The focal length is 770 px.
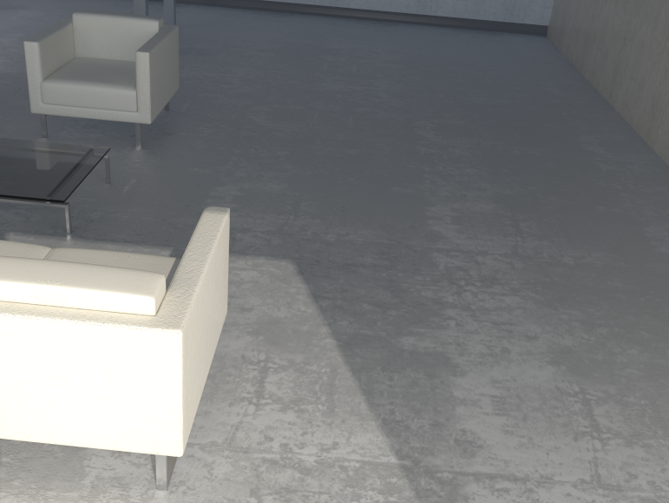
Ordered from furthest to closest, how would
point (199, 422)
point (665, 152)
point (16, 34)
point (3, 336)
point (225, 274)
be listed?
point (16, 34) → point (665, 152) → point (225, 274) → point (199, 422) → point (3, 336)

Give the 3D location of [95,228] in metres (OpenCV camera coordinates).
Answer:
(-1.18, -0.12, 3.76)

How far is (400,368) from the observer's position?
2951 millimetres

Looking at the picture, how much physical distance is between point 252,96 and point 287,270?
2.71m

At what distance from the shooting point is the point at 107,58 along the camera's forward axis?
5110 millimetres

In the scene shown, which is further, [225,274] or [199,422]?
[225,274]

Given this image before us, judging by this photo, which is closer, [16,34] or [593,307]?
[593,307]

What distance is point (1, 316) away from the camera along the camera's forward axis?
201cm

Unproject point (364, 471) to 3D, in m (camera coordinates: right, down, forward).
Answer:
(0.10, 0.70, 2.45)

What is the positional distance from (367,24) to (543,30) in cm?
204

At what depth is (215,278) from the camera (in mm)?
2517

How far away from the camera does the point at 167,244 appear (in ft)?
12.1

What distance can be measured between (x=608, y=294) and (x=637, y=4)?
3.52m

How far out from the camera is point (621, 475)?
254cm

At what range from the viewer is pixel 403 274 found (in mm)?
3621

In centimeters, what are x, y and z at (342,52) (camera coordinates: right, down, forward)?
(7, -191, 742)

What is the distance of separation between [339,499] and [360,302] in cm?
116

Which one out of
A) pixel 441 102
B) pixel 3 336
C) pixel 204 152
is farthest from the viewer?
pixel 441 102

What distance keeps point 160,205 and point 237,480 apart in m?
2.04

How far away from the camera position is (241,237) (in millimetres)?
3806

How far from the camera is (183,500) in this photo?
2266mm

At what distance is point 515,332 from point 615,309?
56 cm

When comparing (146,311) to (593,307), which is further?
(593,307)
